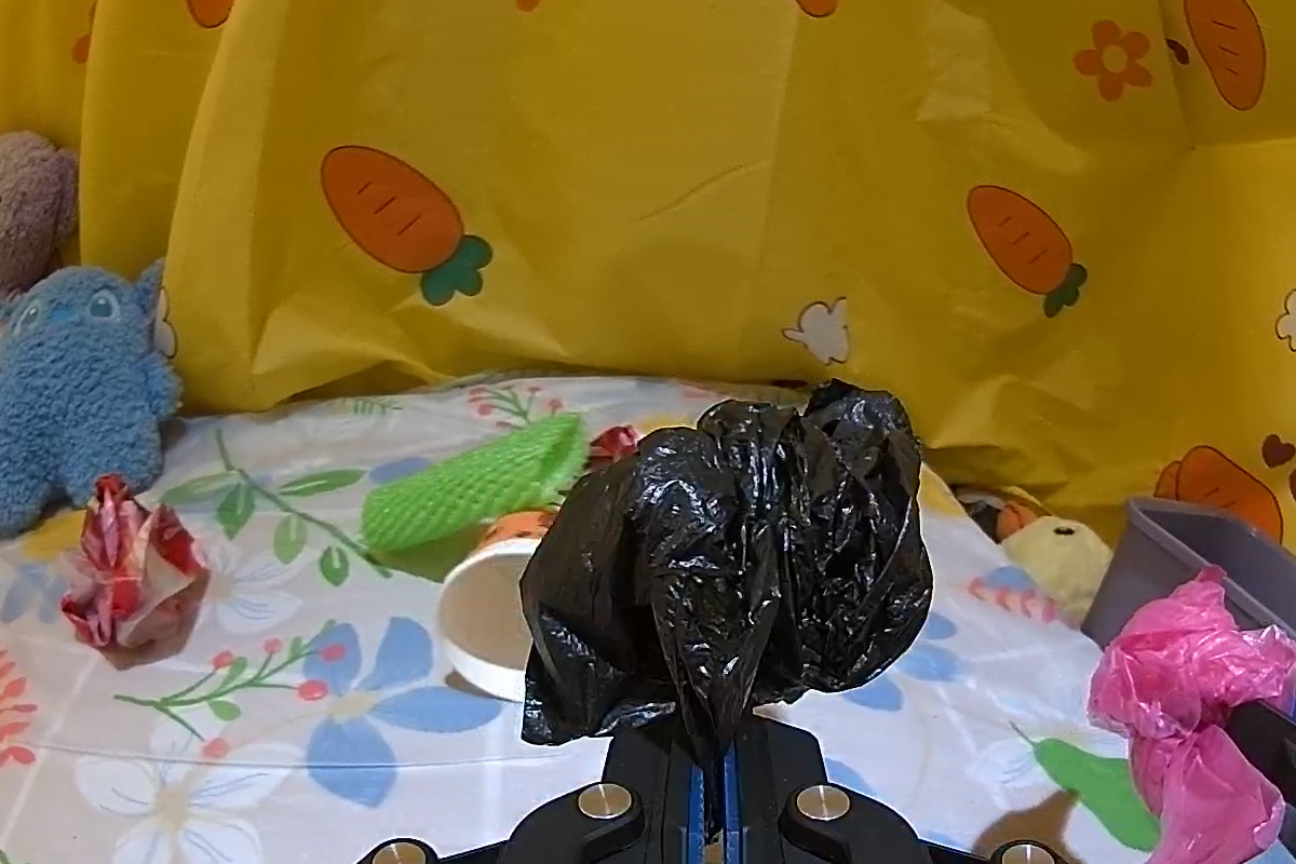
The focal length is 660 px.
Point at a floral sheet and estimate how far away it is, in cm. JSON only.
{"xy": [215, 777], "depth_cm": 18.2}
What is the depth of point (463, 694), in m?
0.251
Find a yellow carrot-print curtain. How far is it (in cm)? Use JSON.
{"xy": [723, 150], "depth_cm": 39.0}
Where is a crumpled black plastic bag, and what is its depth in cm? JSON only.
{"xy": [733, 571], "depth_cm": 10.2}
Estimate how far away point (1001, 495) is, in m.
0.661
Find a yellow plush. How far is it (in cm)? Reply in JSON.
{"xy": [1052, 544], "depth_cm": 50.0}
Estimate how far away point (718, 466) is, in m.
0.113
